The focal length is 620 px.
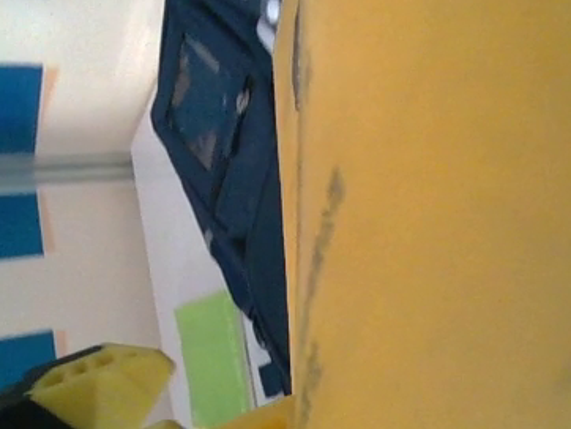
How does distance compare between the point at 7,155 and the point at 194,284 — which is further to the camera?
the point at 7,155

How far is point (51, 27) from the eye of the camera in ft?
2.173

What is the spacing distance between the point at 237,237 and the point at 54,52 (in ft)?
1.405

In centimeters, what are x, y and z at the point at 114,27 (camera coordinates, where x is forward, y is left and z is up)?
(68.0, 18.1, 19.9)

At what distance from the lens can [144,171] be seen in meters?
0.897

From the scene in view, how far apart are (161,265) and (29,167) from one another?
26.1 centimetres

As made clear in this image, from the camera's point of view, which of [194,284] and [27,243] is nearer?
[194,284]

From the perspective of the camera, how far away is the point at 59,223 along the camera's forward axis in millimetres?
952

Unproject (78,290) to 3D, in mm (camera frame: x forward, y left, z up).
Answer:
(929, 295, -110)

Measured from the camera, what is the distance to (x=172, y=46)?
0.476 meters

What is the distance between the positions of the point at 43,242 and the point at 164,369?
2.232ft

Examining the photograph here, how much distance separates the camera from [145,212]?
0.911m

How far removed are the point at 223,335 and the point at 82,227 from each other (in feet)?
1.387

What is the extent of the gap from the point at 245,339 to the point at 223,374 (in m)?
0.091

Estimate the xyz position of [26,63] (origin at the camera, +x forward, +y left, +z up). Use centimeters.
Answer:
(71.6, 28.5, 16.7)

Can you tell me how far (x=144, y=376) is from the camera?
317 millimetres

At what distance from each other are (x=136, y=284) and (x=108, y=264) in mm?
51

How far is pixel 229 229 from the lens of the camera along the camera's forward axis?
0.404 m

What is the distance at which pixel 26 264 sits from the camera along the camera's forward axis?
36.08 inches

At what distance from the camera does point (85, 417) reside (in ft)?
1.026
